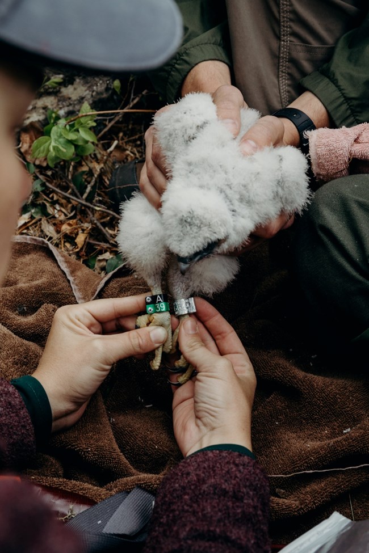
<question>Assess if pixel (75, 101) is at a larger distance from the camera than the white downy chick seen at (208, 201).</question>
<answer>yes</answer>
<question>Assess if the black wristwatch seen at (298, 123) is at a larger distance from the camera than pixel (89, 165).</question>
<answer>no</answer>
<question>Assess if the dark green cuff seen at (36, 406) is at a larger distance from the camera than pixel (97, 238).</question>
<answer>no</answer>
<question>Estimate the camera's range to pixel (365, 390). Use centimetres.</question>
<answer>about 79.6 centimetres</answer>
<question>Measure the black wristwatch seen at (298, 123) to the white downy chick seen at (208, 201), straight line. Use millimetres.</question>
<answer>about 239 millimetres</answer>
